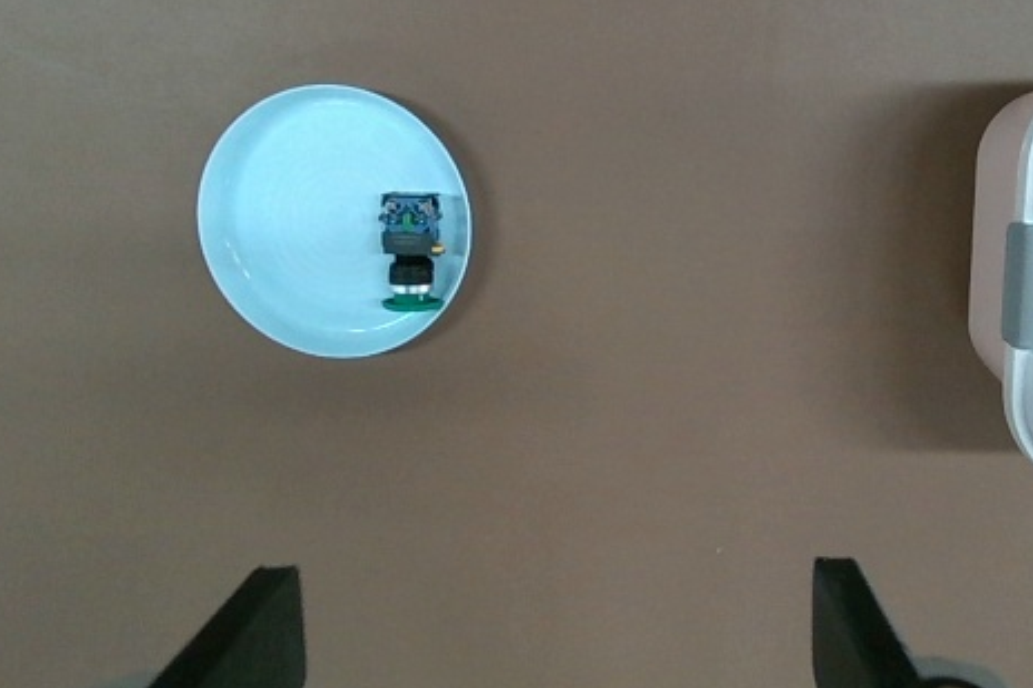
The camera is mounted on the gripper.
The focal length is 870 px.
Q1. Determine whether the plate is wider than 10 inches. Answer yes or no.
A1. No.

